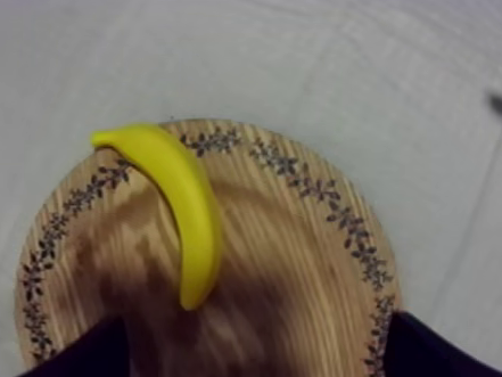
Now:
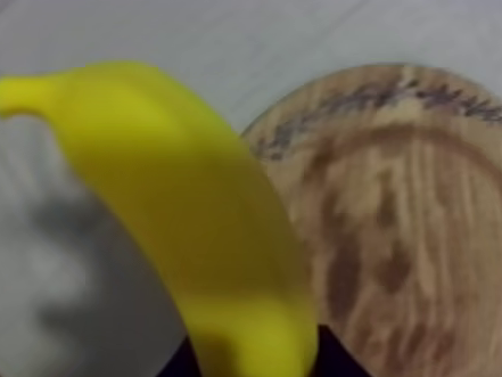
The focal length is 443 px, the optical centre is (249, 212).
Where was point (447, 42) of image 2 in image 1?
[165, 91]
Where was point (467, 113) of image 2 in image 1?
[199, 152]
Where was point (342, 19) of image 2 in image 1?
[67, 120]
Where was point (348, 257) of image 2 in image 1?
[140, 328]
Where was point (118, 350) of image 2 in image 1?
out of view
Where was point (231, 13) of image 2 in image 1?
out of view
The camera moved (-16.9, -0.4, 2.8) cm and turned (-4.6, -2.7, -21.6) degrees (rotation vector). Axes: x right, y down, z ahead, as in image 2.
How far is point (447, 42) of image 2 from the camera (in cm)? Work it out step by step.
In image 1: (165, 91)
Lens distortion: too large to triangulate
Estimated depth: about 31.4 cm
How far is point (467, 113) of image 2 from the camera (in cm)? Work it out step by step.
In image 1: (199, 152)
Lens distortion: too large to triangulate
Estimated depth: about 31.1 cm
